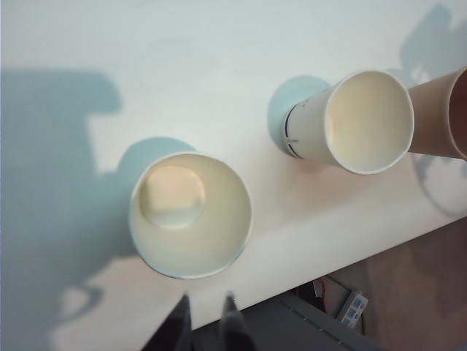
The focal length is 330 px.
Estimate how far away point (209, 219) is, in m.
0.257
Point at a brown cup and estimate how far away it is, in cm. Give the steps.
Position in the image: (440, 99)
Endpoints: (437, 78), (437, 155)
Size in the image = 155 - 78 = 77 px
True size ≈ 5.9 cm
Depth = focal length × true size / size in the image = 330 × 5.9 / 77 = 25.3 cm
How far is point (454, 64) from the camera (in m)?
0.360
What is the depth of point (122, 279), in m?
0.259
